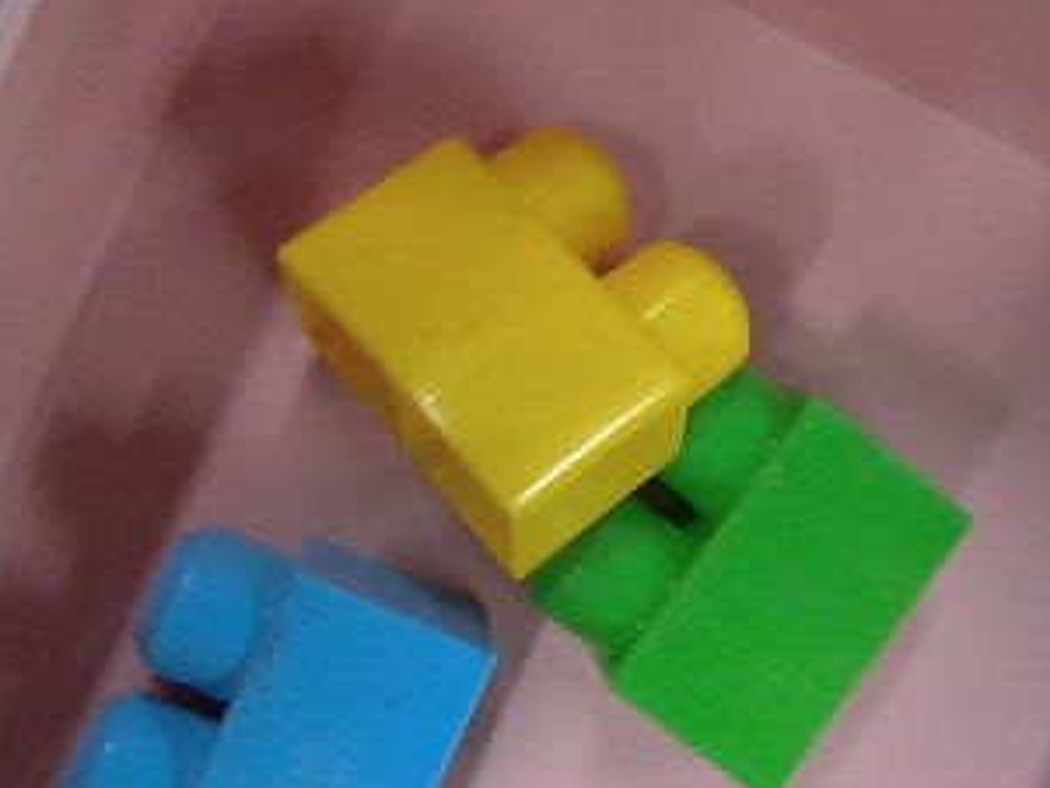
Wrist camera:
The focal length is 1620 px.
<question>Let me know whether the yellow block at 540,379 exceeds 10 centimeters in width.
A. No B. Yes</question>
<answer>A</answer>
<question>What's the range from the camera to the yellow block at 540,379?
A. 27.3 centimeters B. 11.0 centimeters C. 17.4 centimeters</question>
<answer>A</answer>
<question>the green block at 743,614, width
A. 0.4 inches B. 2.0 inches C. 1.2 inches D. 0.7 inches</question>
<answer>B</answer>
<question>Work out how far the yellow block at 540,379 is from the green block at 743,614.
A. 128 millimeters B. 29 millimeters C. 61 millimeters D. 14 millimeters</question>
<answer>C</answer>
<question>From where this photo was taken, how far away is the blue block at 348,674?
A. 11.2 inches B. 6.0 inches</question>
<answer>A</answer>
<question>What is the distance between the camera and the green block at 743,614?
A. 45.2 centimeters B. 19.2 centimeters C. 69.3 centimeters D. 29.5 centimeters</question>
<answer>D</answer>
